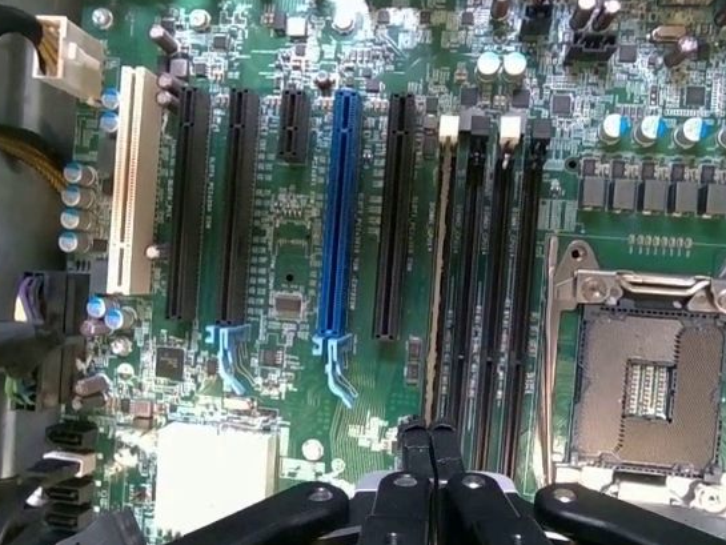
What's the z-distance of the surface at (129, 348) from the camera, in mm? Answer in JSON.
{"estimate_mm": 216}
Along the viewing direction, how far away is the surface at (7, 249), in mm? Answer in JSON.
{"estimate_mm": 201}
Distance of the surface at (217, 323) from the lens, in mm? Answer in JSON.
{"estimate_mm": 200}
How far is the surface at (76, 359) to the surface at (7, 249), in mm? Answer in JSON.
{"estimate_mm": 49}
